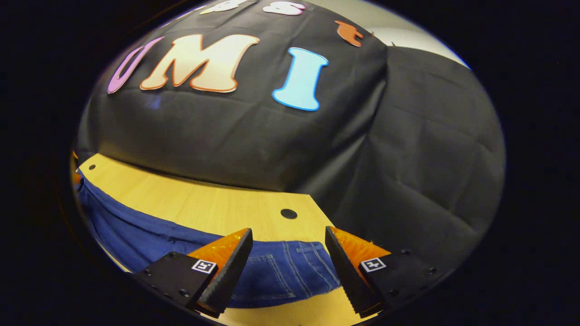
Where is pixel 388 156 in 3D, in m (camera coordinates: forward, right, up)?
(0.534, 0.432, 0.048)

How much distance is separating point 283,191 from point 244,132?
0.919 feet

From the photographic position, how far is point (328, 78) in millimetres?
366

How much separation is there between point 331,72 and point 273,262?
23.40 inches

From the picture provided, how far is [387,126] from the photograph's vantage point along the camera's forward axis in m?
0.528

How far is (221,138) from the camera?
0.342m

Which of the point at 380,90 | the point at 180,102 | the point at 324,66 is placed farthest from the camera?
the point at 380,90

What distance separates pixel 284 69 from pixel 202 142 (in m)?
0.316

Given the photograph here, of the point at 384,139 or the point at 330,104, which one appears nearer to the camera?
the point at 330,104

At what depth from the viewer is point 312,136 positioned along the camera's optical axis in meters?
0.433

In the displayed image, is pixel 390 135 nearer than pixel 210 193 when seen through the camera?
No

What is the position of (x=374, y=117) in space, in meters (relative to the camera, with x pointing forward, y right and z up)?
(0.567, 0.400, 0.266)

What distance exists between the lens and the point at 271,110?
35.4 cm

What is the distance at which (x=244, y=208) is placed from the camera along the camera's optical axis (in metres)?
0.360

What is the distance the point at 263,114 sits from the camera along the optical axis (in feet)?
1.157

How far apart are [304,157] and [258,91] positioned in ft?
0.871

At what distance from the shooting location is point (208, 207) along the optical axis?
0.308 metres

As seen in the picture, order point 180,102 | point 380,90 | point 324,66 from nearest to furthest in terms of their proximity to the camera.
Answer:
point 180,102
point 324,66
point 380,90

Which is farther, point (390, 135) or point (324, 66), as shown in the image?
point (390, 135)

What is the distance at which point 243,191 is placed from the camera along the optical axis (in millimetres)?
442

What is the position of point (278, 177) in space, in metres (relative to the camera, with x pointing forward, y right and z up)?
(0.466, -0.037, -0.040)

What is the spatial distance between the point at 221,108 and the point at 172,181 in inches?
11.30

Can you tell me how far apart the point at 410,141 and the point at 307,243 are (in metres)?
0.594
